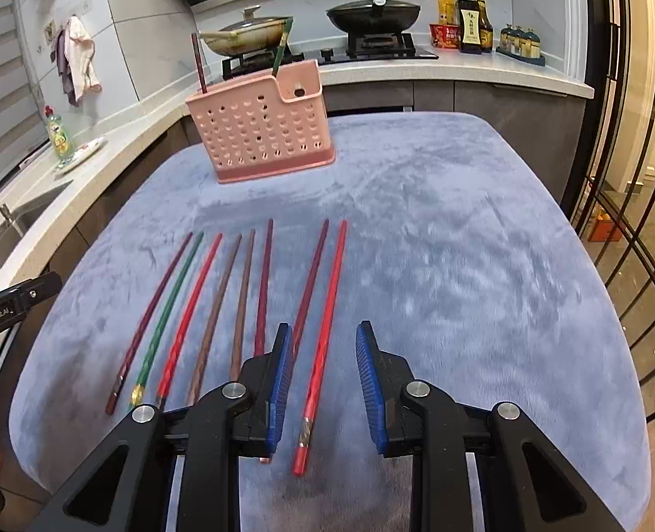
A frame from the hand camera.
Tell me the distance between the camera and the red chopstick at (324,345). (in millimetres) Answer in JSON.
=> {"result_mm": 220}
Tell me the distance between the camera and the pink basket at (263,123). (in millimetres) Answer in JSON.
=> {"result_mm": 361}
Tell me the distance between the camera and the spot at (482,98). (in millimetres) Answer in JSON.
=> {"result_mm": 683}
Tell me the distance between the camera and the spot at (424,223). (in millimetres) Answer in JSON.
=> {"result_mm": 294}
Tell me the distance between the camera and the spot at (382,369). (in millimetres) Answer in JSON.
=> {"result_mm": 91}
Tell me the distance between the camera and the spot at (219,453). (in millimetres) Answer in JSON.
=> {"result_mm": 56}
